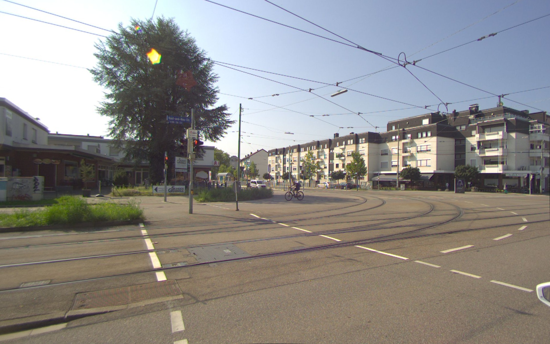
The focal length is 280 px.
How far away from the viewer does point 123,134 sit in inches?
1248

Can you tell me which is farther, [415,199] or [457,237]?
[415,199]

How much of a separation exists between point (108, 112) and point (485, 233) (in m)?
31.0

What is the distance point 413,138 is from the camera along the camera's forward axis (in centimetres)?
5815

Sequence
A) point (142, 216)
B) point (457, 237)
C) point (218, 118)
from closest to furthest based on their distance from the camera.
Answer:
1. point (457, 237)
2. point (142, 216)
3. point (218, 118)

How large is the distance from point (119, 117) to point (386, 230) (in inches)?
1178

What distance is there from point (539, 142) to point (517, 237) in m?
58.0

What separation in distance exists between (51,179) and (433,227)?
29.3 m

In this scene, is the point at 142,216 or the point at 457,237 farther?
the point at 142,216

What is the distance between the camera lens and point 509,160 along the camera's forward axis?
48748 mm

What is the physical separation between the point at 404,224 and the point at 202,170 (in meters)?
45.5

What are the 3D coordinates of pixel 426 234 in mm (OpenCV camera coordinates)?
(4368, 1676, 8219)

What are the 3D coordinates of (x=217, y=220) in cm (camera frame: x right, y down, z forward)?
(-220, 163, 1044)

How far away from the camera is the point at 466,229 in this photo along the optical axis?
9.17 metres

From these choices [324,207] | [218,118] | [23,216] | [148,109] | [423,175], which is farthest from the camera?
[423,175]

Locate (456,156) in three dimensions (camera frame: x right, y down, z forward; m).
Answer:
(36.05, -3.48, 56.57)

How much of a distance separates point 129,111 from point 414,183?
47.7 meters

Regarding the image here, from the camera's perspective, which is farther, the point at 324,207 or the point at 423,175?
the point at 423,175

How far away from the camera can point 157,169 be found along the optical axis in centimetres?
3207

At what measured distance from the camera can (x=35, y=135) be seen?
2899cm

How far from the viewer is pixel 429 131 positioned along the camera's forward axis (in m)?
55.3

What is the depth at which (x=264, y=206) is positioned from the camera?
49.4 ft

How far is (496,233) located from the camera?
8388 mm
